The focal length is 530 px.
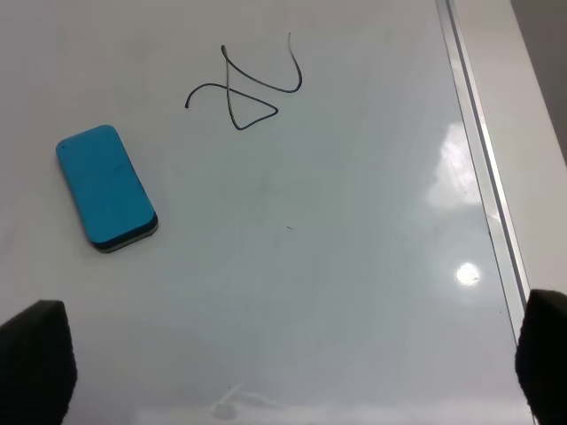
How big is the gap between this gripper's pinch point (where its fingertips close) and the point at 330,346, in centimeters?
25.3

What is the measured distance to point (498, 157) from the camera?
44.7 cm

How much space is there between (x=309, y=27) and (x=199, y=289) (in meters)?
0.283

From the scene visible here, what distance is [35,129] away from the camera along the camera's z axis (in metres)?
0.453

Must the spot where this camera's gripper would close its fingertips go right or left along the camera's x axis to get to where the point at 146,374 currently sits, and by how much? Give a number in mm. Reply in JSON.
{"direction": "left", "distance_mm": 94}

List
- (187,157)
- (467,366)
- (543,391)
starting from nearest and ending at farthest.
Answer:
(543,391), (467,366), (187,157)

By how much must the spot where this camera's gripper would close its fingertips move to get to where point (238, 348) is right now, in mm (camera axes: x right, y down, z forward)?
(-34, 60, 244)

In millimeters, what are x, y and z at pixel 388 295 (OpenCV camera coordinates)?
(77, 57, 383)

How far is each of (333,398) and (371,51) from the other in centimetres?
31.6

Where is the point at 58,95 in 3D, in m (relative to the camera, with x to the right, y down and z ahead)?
(-0.195, -0.106, 0.471)

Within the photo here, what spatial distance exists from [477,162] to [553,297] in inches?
13.72

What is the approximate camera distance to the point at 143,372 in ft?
1.169

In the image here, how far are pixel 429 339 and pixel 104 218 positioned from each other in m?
0.247

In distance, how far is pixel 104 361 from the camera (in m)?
0.361

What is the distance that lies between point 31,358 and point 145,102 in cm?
39.6

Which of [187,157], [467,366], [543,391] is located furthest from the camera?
[187,157]

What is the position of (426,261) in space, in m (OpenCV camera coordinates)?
(0.107, 0.034, 0.396)

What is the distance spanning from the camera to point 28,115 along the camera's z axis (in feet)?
1.509

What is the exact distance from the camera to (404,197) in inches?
16.74

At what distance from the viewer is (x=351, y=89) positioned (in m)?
0.478

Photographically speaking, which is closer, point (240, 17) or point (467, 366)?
point (467, 366)

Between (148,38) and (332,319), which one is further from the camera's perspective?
(148,38)

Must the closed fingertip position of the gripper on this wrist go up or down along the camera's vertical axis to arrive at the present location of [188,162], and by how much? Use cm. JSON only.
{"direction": "up", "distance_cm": 7.5}

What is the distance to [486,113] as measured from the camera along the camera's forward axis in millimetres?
468

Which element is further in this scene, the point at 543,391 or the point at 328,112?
the point at 328,112

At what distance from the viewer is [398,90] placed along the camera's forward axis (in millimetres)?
478

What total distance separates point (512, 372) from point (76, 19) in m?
0.484
